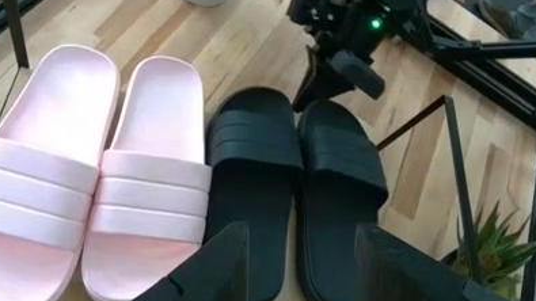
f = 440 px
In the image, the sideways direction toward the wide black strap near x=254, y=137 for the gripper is left.
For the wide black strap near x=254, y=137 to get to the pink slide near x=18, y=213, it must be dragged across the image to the left.
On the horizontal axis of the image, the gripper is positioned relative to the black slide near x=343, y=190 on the left.
